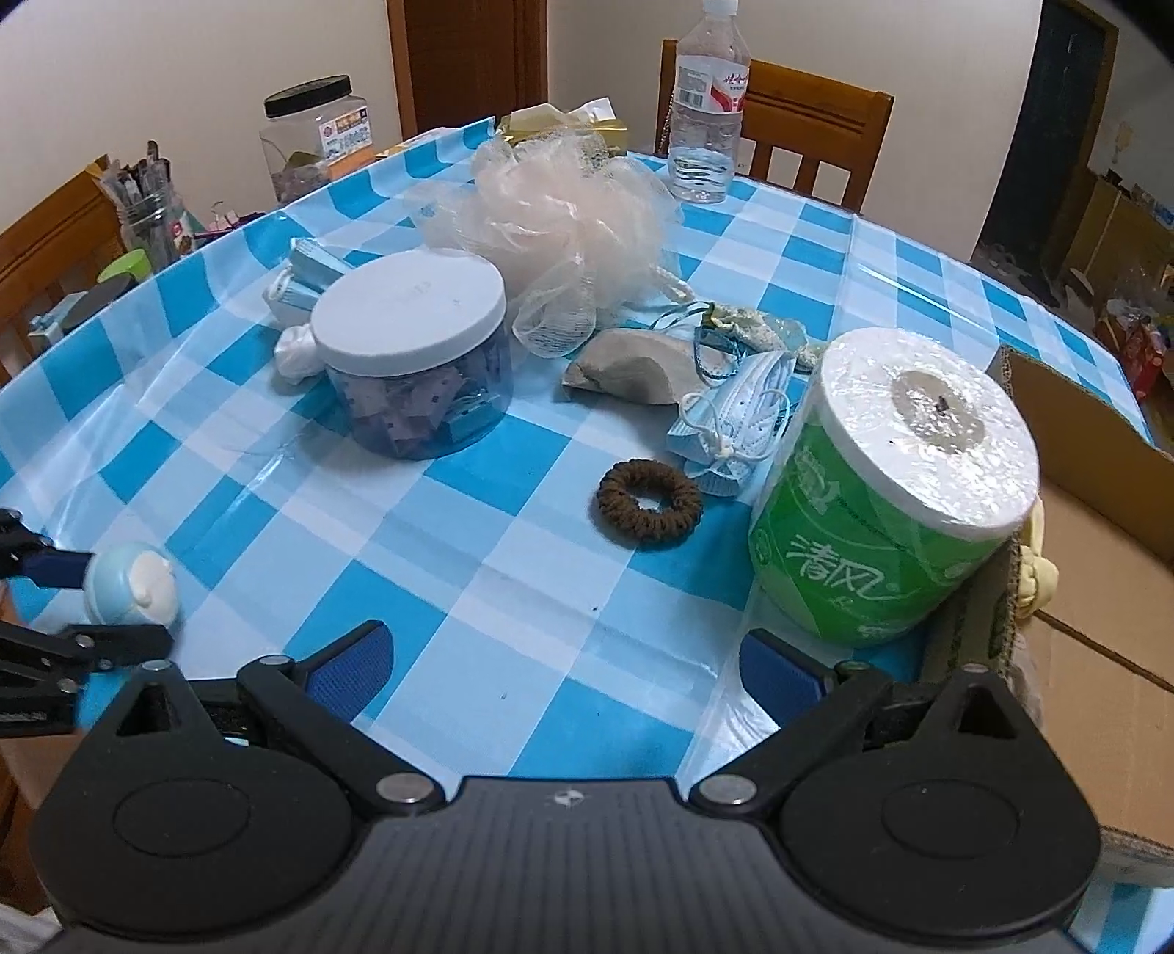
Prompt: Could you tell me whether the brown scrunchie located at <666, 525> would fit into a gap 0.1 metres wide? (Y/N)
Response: Y.

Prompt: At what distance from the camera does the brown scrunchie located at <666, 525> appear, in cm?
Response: 23.9

